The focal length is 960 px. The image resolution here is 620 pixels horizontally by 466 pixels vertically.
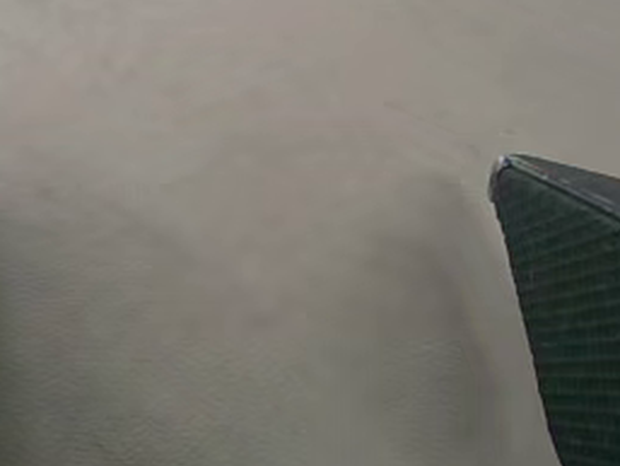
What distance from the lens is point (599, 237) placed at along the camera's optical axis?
3.46 inches

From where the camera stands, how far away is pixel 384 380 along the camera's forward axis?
108 mm

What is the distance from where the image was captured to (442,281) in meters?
0.115

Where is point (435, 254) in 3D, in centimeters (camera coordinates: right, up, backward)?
(1.4, -0.2, -11.7)

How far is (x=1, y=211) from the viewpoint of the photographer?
105 millimetres

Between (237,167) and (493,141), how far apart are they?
0.113 feet

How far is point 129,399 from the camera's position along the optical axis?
0.325ft

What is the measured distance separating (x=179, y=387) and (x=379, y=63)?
0.180ft

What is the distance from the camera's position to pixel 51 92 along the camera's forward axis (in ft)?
0.378

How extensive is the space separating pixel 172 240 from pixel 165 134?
0.049 ft

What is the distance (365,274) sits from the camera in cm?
11.3

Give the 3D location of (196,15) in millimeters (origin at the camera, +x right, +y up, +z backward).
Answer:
(-15, 30, -127)

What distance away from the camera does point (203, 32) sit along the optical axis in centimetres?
12.6

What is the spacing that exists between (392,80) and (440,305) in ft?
0.109

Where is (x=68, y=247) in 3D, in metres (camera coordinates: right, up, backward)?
(-0.027, -0.002, -0.106)

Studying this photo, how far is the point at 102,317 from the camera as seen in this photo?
0.103 meters

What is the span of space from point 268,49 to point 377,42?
16 millimetres

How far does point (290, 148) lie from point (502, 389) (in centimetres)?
3.7
